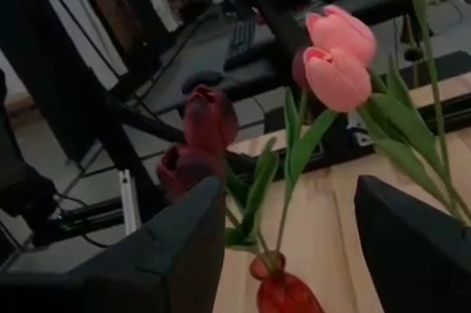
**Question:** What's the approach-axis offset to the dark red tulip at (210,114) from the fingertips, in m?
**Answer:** Projected onto the approach axis, the distance from the fingertips to the dark red tulip at (210,114) comes to 0.123 metres.

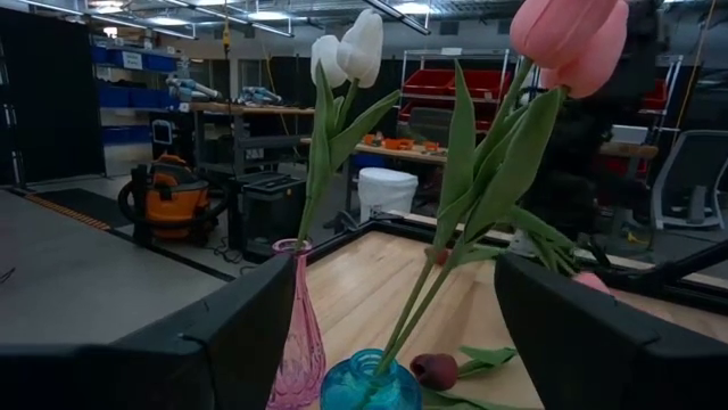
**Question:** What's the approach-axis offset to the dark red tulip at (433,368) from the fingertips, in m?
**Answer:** Projected onto the approach axis, the distance from the fingertips to the dark red tulip at (433,368) comes to 0.187 metres.

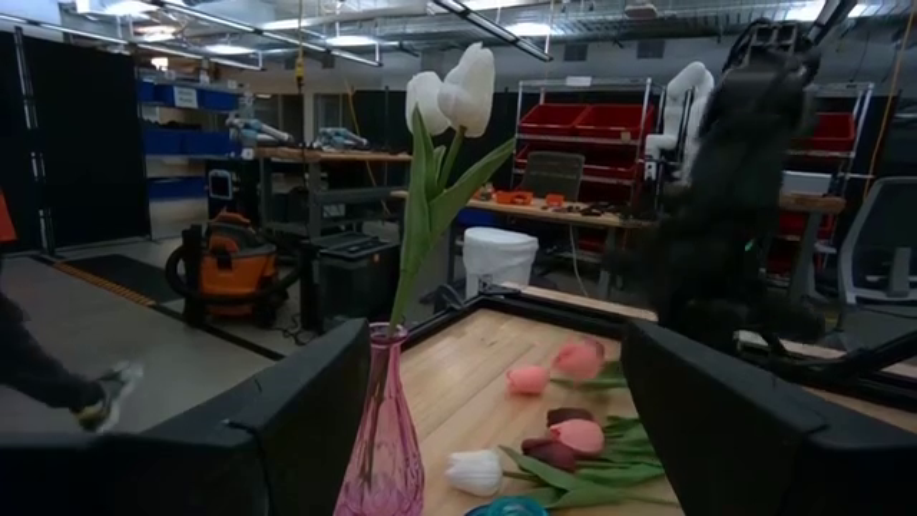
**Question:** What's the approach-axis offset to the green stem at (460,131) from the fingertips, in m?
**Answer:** Projected onto the approach axis, the distance from the fingertips to the green stem at (460,131) comes to 0.168 metres.

